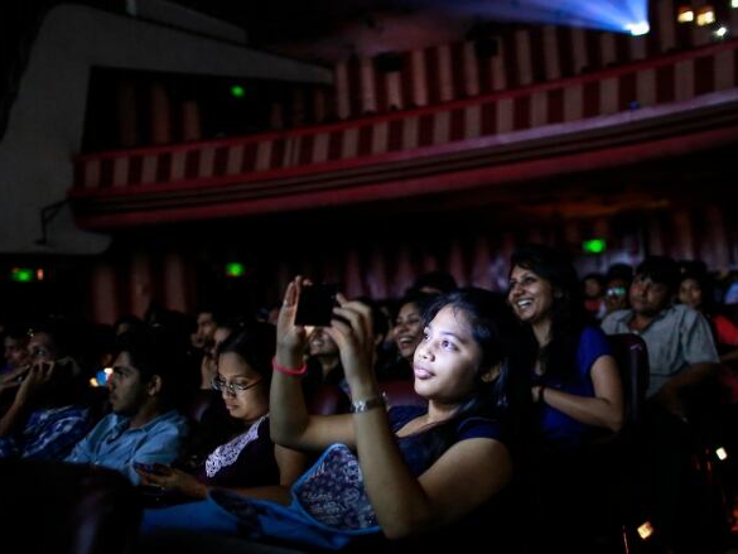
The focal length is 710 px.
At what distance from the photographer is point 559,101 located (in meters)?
6.87

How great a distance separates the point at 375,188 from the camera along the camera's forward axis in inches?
294

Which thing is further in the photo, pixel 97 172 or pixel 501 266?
pixel 501 266

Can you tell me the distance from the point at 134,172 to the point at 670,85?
5939mm

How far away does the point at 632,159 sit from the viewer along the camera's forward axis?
6331 mm

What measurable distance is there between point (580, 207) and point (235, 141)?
171 inches

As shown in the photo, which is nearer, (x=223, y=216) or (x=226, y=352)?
(x=226, y=352)

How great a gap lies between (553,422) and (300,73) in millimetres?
9670

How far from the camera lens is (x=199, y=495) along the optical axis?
5.06 ft

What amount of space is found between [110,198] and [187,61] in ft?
7.74

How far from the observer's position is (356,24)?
36.2ft

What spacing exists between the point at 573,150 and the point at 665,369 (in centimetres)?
404

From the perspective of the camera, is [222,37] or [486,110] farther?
[222,37]

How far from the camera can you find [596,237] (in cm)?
1004

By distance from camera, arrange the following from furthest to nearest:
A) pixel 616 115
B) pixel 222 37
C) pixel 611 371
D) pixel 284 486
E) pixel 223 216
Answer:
pixel 222 37 → pixel 223 216 → pixel 616 115 → pixel 611 371 → pixel 284 486

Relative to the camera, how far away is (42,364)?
2.46 meters

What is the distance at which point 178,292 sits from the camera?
979cm

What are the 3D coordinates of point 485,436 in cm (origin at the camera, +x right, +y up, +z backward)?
(20, -28, -123)

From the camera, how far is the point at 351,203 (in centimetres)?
769

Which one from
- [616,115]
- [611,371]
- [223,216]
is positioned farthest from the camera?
[223,216]

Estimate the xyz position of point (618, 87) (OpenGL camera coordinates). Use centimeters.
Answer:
(232, 175, -656)

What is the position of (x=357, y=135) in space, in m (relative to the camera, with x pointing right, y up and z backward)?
(-0.13, 1.57, -7.86)

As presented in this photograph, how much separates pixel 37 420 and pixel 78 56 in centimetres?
728
